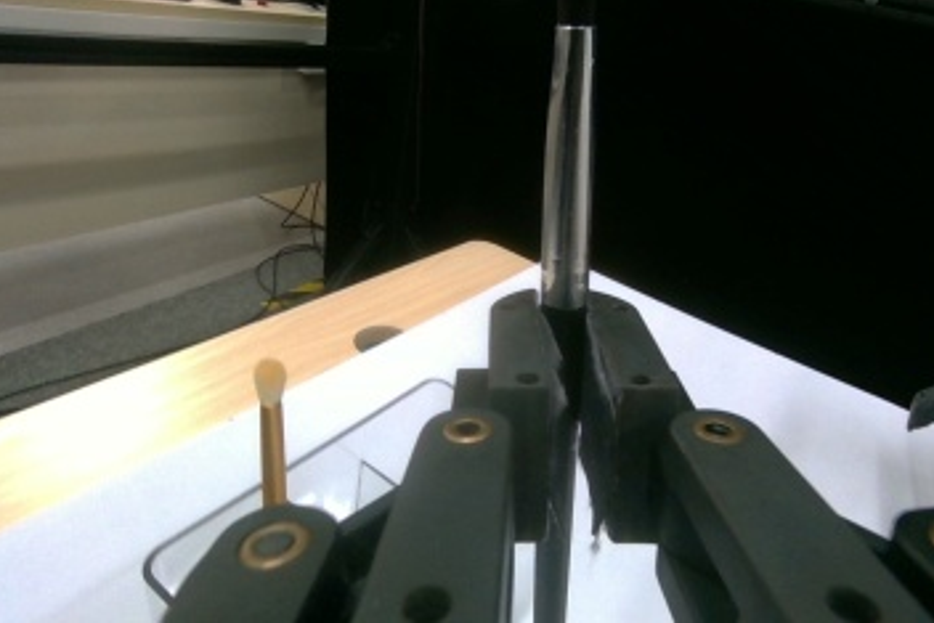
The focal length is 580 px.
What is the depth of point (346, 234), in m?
1.466
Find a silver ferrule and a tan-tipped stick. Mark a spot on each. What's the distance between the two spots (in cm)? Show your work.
Silver ferrule: pixel (569, 165), depth ≈ 9.1 cm
Tan-tipped stick: pixel (271, 369), depth ≈ 18.1 cm
Gap in the image plane ≈ 9.4 cm
Depth gap = 18.1 - 9.1 = 9.0 cm
Total distance = √(gap in the image plane² + depth gap²) = √(9.4² + 9.0²) = 13.0 cm
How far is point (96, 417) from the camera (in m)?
0.350
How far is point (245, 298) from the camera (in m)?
1.701
